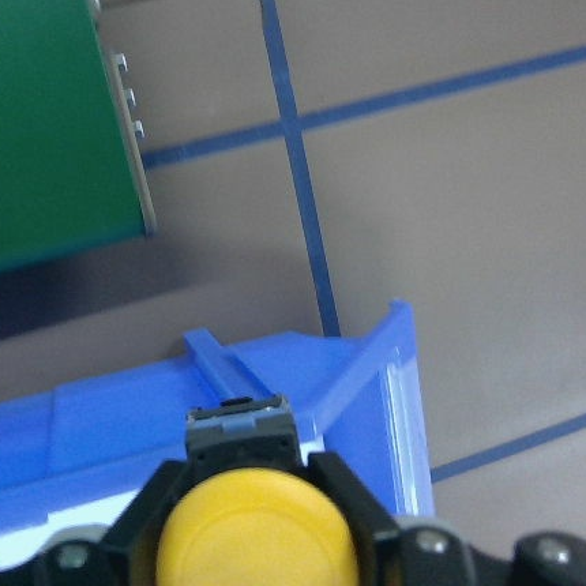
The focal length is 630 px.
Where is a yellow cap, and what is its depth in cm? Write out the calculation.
Pixel: (254, 525)
Edge pixels: (165, 527), (348, 527)
Apparent size = 348 - 165 = 183 px
Real size ≈ 3.6 cm
Depth = focal length × real size / apparent size = 630 × 3.6 / 183 = 12.4 cm
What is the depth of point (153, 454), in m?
0.21
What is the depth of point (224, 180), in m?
0.35
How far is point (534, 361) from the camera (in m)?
0.40
